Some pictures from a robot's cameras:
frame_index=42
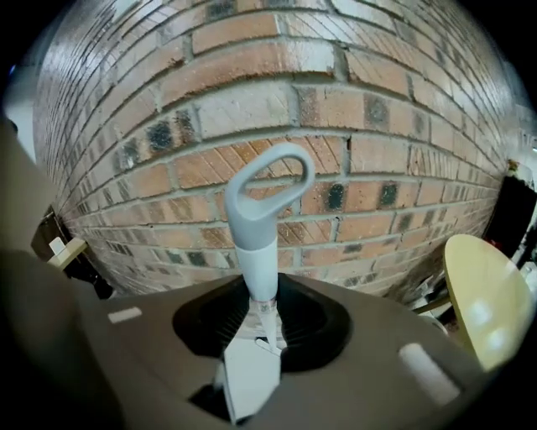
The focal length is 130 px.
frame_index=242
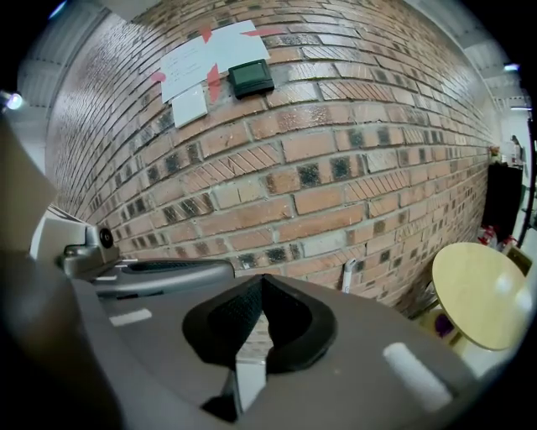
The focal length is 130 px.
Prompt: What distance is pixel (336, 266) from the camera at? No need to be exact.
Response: Along the camera's viewing axis, pixel (336, 266) is 0.33 m out.

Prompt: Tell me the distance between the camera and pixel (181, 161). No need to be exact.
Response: As far as I can tell, pixel (181, 161) is 0.26 m from the camera.

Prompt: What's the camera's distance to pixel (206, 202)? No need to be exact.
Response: In camera coordinates, pixel (206, 202) has a depth of 0.29 m.

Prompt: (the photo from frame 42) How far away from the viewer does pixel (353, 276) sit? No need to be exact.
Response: Relative to the camera, pixel (353, 276) sits at a depth of 0.27 m.

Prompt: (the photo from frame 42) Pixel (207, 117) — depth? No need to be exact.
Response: The camera is separated from pixel (207, 117) by 0.13 m.

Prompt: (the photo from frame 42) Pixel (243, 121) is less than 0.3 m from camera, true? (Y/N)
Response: Y

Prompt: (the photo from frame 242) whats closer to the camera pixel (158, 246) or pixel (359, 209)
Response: Weighing pixel (158, 246) against pixel (359, 209) for camera distance, the nearer is pixel (359, 209).

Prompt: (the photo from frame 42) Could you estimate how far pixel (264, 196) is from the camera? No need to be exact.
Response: The range from the camera to pixel (264, 196) is 0.18 m.

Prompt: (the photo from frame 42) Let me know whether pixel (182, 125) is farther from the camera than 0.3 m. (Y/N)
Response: N

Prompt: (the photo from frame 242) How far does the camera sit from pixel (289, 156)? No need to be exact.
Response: The camera depth at pixel (289, 156) is 0.25 m.

